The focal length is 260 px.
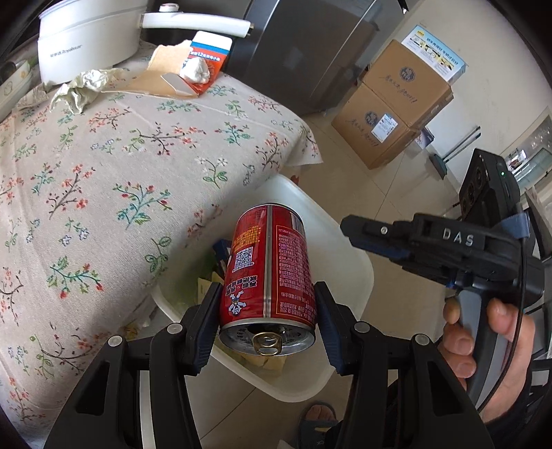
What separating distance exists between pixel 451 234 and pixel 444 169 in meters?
2.500

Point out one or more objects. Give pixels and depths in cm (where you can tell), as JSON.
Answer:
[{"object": "white wad", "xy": [195, 70], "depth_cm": 22.3}, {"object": "red drink can", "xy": [271, 273], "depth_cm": 8.9}, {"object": "floral cloth", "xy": [104, 180], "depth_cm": 14.2}, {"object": "crumpled paper", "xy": [86, 86]}, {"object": "dark fridge", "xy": [304, 52], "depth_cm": 43.7}, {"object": "white trash bin", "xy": [359, 263], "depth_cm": 29.1}]

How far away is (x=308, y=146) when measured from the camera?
320 mm

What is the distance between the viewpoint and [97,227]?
125mm

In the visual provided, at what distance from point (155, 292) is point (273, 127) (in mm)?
231

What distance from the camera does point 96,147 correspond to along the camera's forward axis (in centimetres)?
15.0

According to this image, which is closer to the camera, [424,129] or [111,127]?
[111,127]

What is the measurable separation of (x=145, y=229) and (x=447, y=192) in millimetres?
2374

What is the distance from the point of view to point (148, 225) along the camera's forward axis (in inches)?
5.60

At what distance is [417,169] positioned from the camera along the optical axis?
1.358 meters

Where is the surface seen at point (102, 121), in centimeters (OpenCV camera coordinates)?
(-19.4, -12.9, 16.5)

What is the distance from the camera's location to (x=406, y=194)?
104.0 centimetres

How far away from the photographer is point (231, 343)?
0.296 feet

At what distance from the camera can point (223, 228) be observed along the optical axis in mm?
305

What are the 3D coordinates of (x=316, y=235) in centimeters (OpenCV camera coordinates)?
(6.9, 0.3, 31.1)

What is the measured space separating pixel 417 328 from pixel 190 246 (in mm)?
917

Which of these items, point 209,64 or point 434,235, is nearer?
point 434,235

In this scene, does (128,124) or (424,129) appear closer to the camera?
(128,124)
